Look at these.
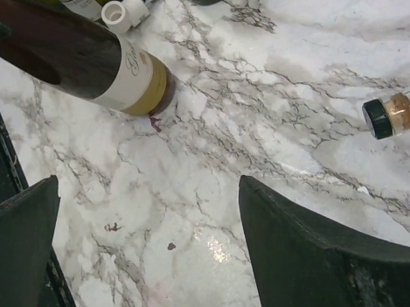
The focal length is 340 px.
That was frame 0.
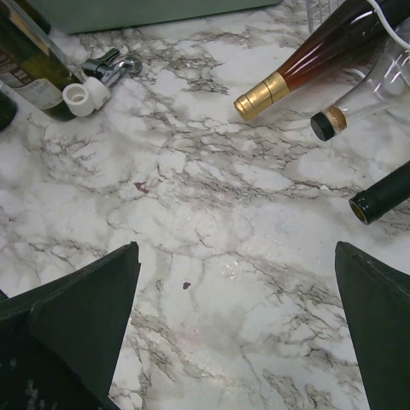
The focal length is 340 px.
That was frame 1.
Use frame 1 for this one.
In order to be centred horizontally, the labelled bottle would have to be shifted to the right.
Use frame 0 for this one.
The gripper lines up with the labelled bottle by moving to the right.
